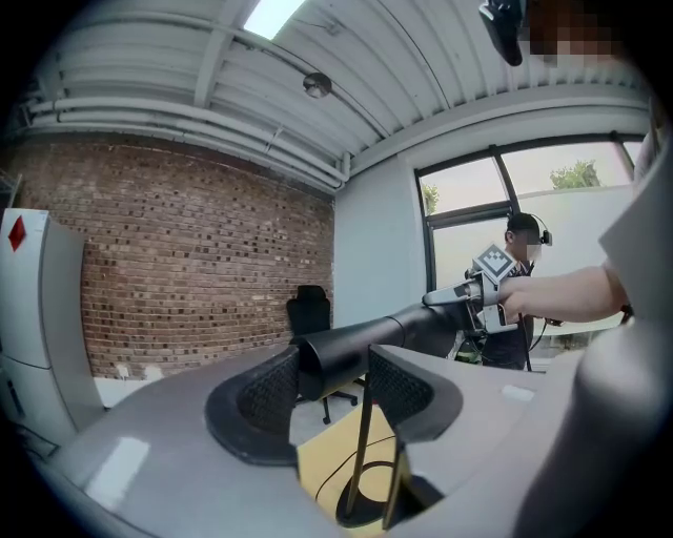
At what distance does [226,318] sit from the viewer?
4.051ft

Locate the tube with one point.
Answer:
(358,352)

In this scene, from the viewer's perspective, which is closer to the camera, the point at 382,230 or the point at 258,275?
the point at 258,275

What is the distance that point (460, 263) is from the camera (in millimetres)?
1339

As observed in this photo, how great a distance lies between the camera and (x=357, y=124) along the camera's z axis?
4.483 feet

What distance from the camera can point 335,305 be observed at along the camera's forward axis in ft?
6.939

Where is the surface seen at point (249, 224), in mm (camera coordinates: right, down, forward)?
(-861, -441, 1437)

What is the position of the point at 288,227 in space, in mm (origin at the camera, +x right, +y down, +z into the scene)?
(-544, -470, 1739)

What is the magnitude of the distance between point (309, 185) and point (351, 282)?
4.622 feet

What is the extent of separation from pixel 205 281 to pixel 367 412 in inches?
60.13

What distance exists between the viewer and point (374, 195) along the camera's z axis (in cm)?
180.7

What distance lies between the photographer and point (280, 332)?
1585 mm

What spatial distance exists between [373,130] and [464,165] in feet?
3.582

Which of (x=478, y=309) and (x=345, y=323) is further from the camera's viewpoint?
(x=345, y=323)

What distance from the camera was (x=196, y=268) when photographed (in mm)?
1087

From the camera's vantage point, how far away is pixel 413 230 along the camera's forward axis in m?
1.453

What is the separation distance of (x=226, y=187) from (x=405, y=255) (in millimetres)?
1894

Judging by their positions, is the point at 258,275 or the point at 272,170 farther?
the point at 272,170
